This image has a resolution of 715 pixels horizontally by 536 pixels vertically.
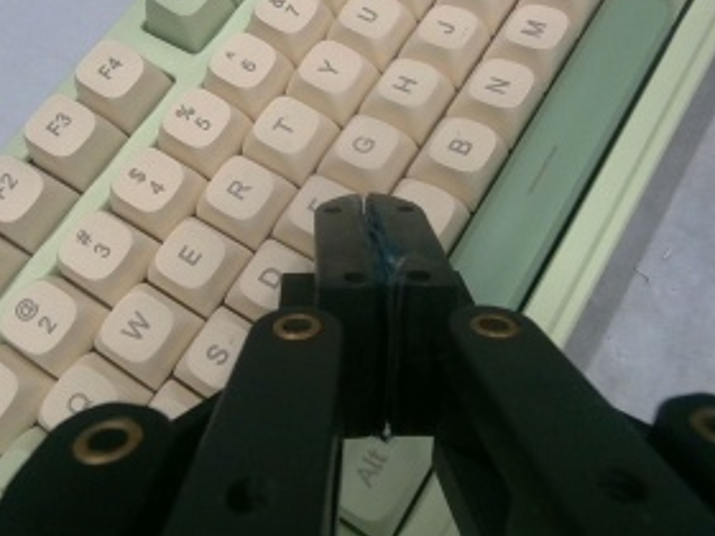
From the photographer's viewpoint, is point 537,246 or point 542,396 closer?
point 542,396

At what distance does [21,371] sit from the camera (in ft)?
0.365

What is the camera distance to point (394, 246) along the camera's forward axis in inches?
3.61

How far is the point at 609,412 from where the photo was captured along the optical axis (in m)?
0.062

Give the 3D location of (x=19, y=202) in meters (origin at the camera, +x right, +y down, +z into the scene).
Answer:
(-0.077, -0.015, 0.122)

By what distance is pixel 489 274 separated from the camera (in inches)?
4.51

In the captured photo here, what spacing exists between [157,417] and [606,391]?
0.105 m

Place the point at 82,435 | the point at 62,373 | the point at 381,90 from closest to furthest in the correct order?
the point at 82,435 < the point at 62,373 < the point at 381,90

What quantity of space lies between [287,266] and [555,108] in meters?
0.071

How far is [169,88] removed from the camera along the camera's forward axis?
0.465 feet

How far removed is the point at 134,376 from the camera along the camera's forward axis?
0.113 metres

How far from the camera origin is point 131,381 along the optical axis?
0.372ft

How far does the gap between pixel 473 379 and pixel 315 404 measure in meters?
0.020

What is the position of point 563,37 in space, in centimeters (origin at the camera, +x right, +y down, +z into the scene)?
(4.9, -5.5, 13.4)

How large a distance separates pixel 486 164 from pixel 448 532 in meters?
0.076

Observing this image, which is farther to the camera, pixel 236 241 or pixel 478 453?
pixel 236 241

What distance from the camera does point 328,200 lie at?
122mm

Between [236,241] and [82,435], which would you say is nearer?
[82,435]

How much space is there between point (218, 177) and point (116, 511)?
8.7 centimetres

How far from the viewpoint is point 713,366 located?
5.10 inches

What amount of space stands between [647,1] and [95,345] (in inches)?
5.94

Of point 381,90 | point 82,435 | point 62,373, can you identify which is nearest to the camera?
point 82,435

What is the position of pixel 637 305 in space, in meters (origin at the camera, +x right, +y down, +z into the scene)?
(0.068, 0.009, 0.137)
